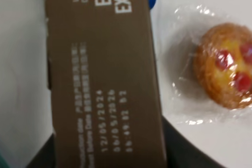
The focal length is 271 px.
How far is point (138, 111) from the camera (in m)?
0.077
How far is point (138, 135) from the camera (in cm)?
7.7
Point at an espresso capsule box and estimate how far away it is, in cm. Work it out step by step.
Pixel: (100, 65)
Edge pixels: (47, 62), (154, 59)
Span in pixels = √((154 - 47)² + (62 - 59)²) = 107 px
Real span ≈ 3.1 cm
Depth = focal length × real span / span in pixels = 271 × 3.1 / 107 = 7.9 cm
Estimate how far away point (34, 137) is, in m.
0.172
